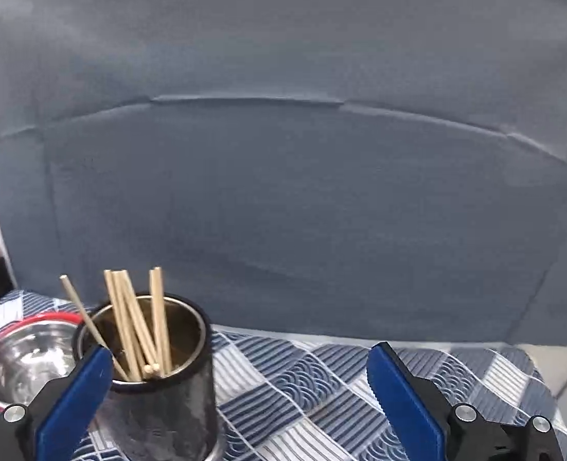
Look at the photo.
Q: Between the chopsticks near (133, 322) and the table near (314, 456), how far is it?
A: 22.8 centimetres.
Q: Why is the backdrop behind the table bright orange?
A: The backdrop isn't orange; it is a dark bluish grey.
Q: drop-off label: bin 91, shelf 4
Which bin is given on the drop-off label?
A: The label gives bin 91.
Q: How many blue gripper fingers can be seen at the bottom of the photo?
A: There are two blue gripper fingers.
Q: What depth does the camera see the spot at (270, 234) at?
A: 37.2 centimetres.
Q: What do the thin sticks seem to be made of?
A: They look like they are made of wood or bamboo.
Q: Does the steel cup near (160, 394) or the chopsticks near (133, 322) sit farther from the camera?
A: The chopsticks.
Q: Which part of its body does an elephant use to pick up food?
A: An elephant uses its trunk to pick up food.
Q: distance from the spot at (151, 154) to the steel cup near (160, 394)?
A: 27.2 centimetres.
